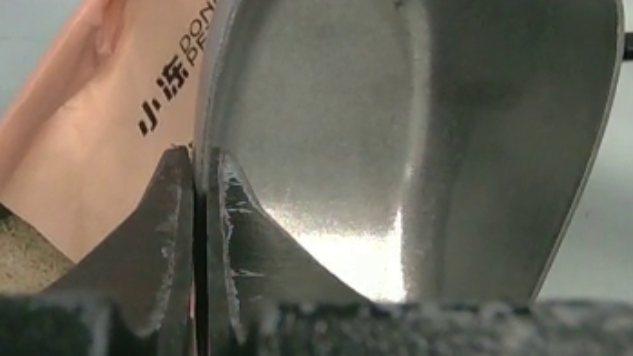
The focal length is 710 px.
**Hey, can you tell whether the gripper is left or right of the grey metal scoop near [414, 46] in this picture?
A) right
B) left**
B) left

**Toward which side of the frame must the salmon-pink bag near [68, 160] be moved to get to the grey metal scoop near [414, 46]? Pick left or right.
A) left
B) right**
B) right

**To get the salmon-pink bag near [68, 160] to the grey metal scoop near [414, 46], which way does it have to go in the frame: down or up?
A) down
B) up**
B) up

